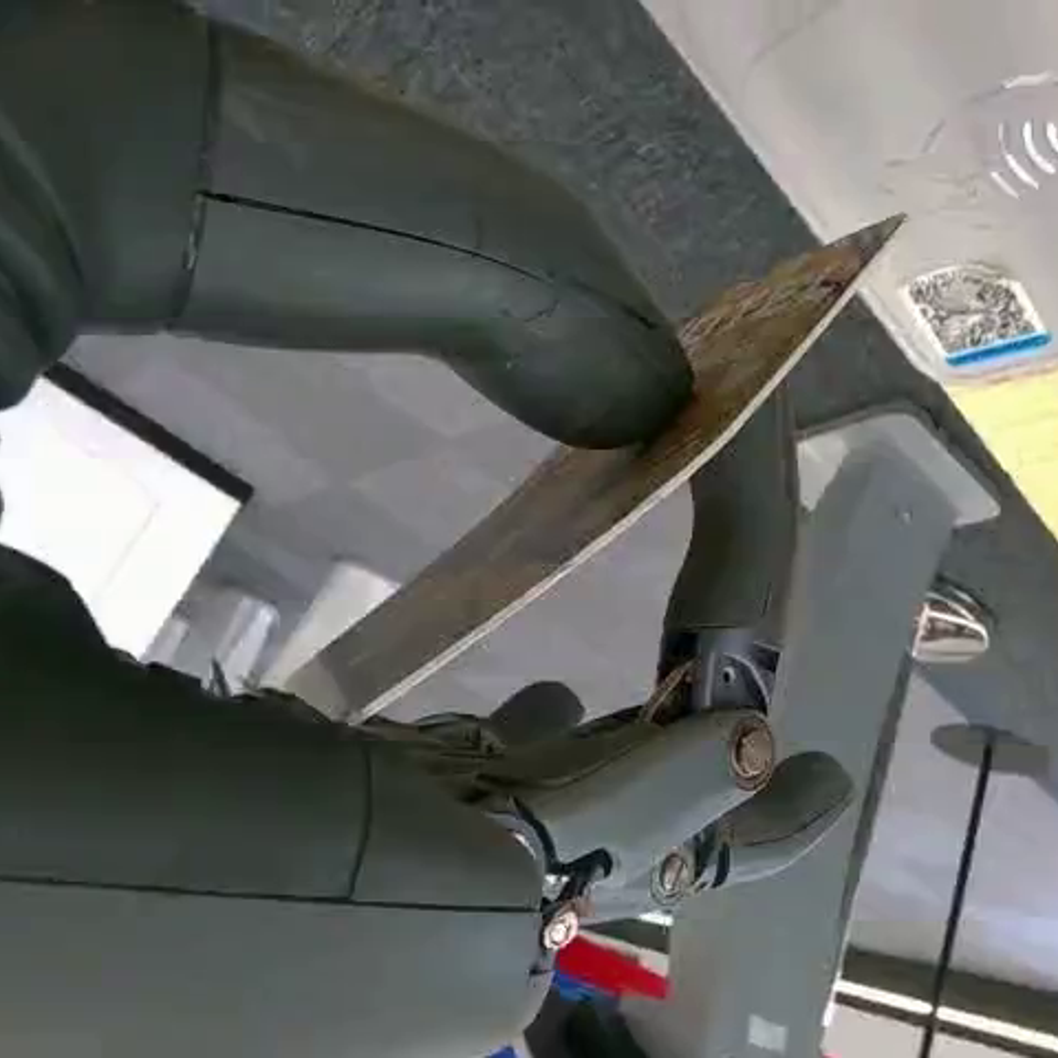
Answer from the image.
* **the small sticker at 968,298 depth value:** 18.1 cm
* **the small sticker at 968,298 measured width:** 2.0 cm
